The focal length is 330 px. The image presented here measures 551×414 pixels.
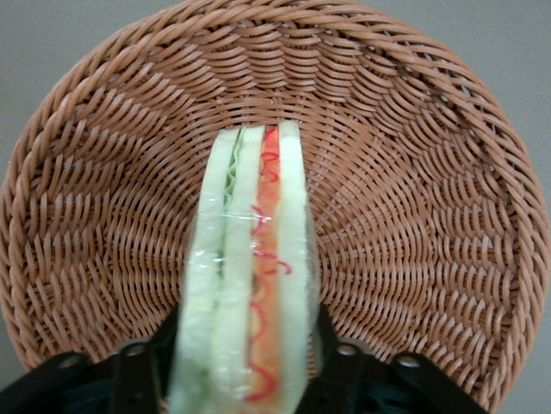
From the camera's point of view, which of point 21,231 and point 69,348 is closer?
point 21,231

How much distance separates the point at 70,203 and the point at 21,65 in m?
0.099

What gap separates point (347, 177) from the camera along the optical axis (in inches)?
8.19

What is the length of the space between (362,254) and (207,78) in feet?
0.467

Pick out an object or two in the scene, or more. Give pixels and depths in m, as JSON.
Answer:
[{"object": "round reddish-brown woven wicker basket", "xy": [413, 173], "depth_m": 0.208}]

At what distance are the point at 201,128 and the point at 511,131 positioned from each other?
16.6cm

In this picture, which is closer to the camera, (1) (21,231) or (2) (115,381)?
(2) (115,381)

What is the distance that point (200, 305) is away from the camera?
12.7 centimetres

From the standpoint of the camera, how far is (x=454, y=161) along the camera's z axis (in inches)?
7.16

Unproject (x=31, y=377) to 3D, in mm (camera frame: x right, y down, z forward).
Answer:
(-74, 49, 99)

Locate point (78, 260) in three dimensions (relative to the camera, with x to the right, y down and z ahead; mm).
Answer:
(-124, 30, 207)

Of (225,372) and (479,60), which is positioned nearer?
(225,372)

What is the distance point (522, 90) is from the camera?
8.35 inches

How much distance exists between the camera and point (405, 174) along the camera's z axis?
208 mm

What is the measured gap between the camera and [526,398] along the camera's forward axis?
252 millimetres

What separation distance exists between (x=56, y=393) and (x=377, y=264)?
0.178m

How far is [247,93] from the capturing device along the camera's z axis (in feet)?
0.659

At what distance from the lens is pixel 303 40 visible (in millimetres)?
164
